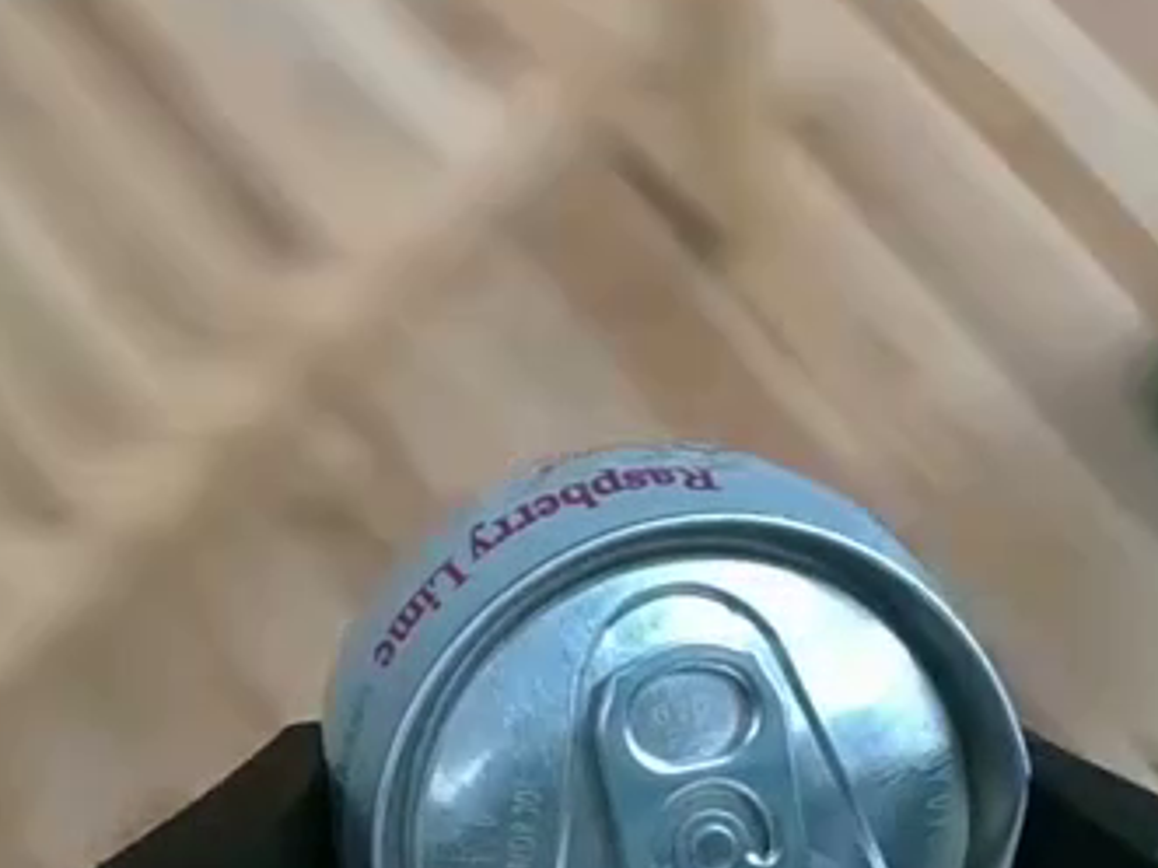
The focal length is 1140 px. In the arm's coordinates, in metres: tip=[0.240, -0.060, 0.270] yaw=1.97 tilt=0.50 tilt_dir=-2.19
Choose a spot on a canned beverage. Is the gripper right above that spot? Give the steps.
Canned beverage: pixel (662, 806)
Where the gripper would land: (691, 768)
Offset right in the image ≈ 0.002 m
Offset up in the image ≈ -0.001 m
Image right, in the arm's axes = (cos(yaw), sin(yaw)) = (cos(1.97), sin(1.97)) = (-0.389, 0.921)
Image up, in the arm's axes = (-sin(yaw), cos(yaw)) = (-0.921, -0.389)
Move = offset right × image right + offset up × image up = 0.002 × (-0.389, 0.921) + (-0.001) × (-0.921, -0.389) = (0.000, 0.002) m
Goal = tip + move = (0.240, -0.060) + (0.000, 0.002) = (0.240, -0.058) m
Length of the move = √(0.000² + 0.002²) = 0.002 m
Lined up (within 0.02 m)? 0.002 < 0.02, so yes
